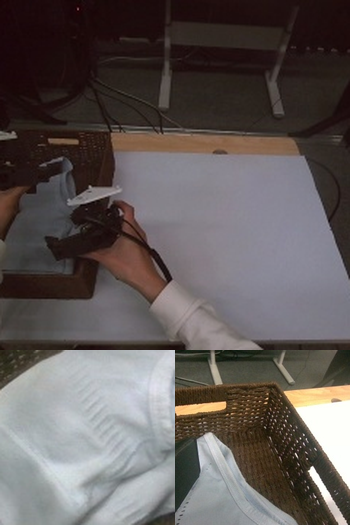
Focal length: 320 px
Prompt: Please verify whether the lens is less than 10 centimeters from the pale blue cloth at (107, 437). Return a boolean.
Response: false

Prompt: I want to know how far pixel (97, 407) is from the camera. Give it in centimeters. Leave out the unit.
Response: 21.7

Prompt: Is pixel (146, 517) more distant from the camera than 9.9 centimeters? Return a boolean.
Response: true

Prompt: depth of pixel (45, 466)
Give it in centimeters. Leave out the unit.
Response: 21.7

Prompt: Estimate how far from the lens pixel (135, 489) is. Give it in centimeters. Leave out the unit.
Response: 21.5

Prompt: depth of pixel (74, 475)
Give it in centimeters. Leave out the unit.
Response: 20.9

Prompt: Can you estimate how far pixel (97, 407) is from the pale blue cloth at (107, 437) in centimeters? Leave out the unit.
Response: 2.2

